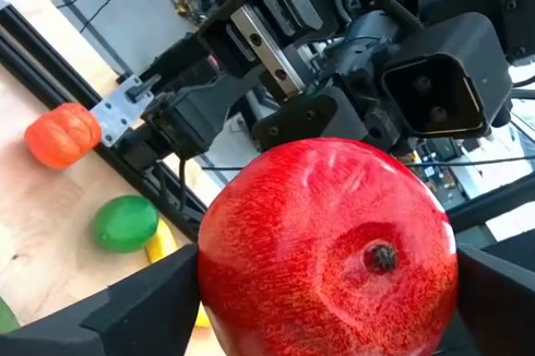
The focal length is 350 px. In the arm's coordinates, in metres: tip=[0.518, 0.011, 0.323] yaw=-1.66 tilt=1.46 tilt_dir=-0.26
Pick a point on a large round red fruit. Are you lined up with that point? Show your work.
Large round red fruit: at (327, 260)
Going straight down, the gripper lands: left of the image
Offset right in the image ≈ -0.018 m (measured parallel to the ground, though from here the point appears right of the landing spot)
Offset up in the image ≈ -0.023 m
Image right, in the arm's axes = (cos(yaw), sin(yaw)) = (cos(-1.66), sin(-1.66)) = (-0.089, -0.996)
Image up, in the arm's axes = (-sin(yaw), cos(yaw)) = (0.996, -0.089)
Move = offset right · image right + offset up · image up = -0.018 · (-0.089, -0.996) + (-0.023) · (0.996, -0.089) = (-0.021, 0.020) m
Goal = tip + move = (0.518, 0.011) + (-0.021, 0.020) = (0.497, 0.031) m
Distance to move = √((-0.021)² + 0.020²) = 0.029 m
Lined up (within 0.02 m)? 0.029 ≥ 0.02, so no
